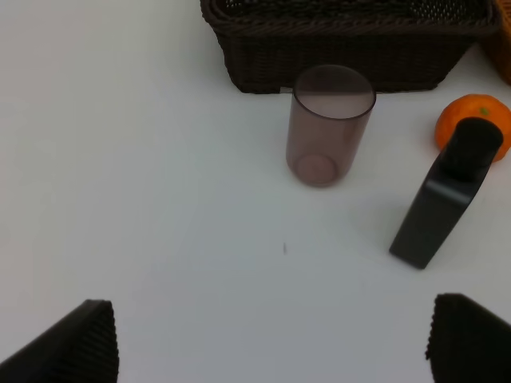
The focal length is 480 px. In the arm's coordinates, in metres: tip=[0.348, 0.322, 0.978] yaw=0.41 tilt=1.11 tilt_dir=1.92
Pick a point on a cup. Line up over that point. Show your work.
Cup: pixel (328, 126)
Where the gripper would land: below the image
Offset right in the image ≈ 0.072 m
Offset up in the image ≈ 0.233 m
Image right, in the arm's axes = (cos(yaw), sin(yaw)) = (cos(0.41), sin(0.41)) = (0.917, 0.399)
Image up, in the arm's axes = (-sin(yaw), cos(yaw)) = (-0.399, 0.917)
Move = offset right · image right + offset up · image up = 0.072 · (0.917, 0.399) + 0.233 · (-0.399, 0.917) = (-0.027, 0.242) m
New position = tip + move = (0.348, 0.322) + (-0.027, 0.242) = (0.321, 0.564) m
Distance to move = √((-0.027)² + 0.242²) = 0.244 m
Lined up already (within 0.02 m)? 0.244 ≥ 0.02, so no
